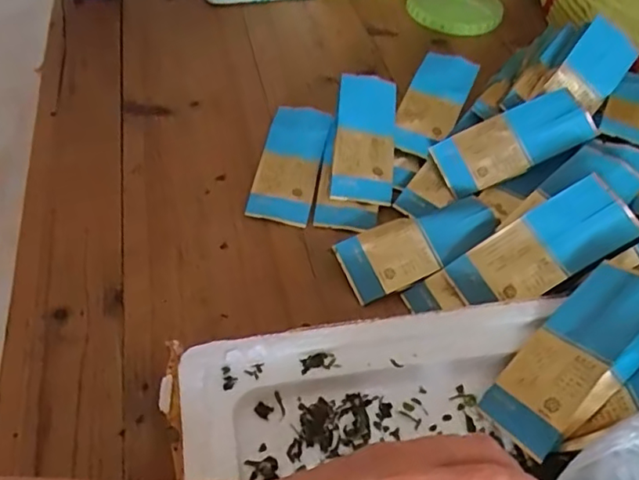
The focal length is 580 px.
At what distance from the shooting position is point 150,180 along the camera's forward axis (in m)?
0.524

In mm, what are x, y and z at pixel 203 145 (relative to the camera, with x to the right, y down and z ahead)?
(-112, -91, 556)

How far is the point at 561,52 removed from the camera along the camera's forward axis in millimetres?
556

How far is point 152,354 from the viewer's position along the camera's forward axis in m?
0.409

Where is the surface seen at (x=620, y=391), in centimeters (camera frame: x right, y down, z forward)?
(17.6, 8.9, 34.9)

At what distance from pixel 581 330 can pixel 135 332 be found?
30.2 centimetres

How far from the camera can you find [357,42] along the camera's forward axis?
0.727 m

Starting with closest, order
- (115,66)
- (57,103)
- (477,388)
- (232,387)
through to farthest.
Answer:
1. (232,387)
2. (477,388)
3. (57,103)
4. (115,66)

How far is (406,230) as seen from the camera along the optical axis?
0.463m

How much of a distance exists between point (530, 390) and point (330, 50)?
1.609 ft

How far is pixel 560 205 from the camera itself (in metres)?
0.431

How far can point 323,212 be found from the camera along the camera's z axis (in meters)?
0.510

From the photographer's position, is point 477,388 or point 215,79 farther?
point 215,79

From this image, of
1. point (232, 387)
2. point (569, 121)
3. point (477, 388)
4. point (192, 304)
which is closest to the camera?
point (232, 387)

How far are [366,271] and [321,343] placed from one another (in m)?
0.103

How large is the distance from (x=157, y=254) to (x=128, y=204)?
0.073 meters

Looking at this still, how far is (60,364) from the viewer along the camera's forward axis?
39.9 cm

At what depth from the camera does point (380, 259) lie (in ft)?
1.509

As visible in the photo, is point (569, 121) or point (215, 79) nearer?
point (569, 121)

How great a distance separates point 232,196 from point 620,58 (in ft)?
1.241

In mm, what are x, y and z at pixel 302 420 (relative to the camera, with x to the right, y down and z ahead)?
(-11, 113, 364)

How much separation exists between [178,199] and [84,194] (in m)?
0.099
